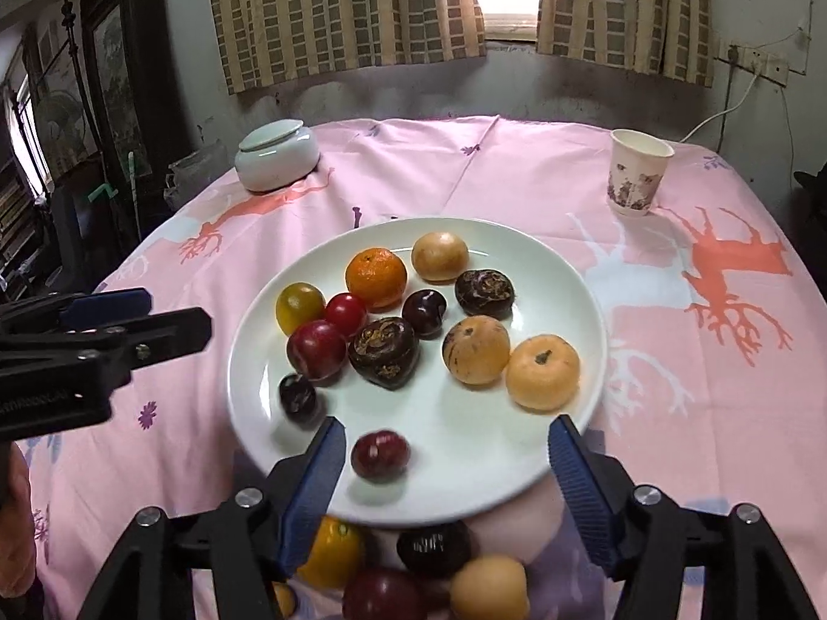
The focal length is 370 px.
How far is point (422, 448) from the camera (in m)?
0.208
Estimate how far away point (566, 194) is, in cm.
40.1
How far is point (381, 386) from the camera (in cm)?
23.9
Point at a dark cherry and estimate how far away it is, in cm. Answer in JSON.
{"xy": [425, 307], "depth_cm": 25.4}
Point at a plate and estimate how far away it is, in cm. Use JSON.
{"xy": [479, 449], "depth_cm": 20.3}
